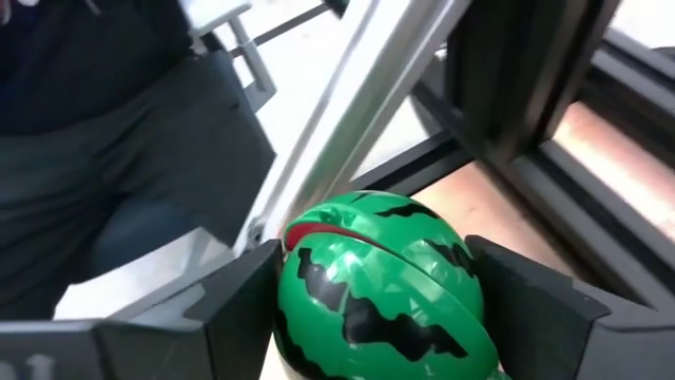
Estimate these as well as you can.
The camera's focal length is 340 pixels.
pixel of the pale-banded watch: no pale-banded watch in view
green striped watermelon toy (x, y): column 380, row 285
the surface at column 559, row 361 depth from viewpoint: 2.6 inches
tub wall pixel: tub wall not found
